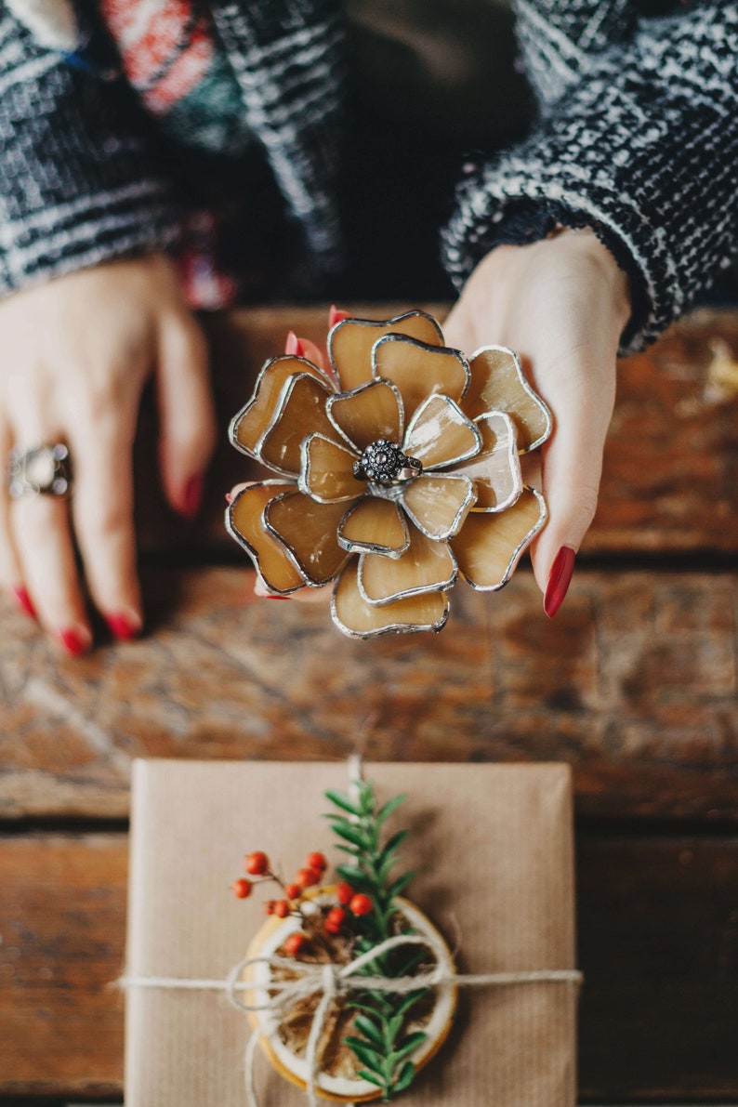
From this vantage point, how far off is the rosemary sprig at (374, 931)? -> 391 millimeters
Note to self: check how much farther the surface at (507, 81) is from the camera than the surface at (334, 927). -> 147 millimeters
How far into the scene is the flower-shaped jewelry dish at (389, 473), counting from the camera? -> 337 millimeters
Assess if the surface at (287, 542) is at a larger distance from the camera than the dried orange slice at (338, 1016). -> No
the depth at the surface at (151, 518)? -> 501 millimeters
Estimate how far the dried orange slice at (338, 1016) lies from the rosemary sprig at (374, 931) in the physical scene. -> 32 millimeters
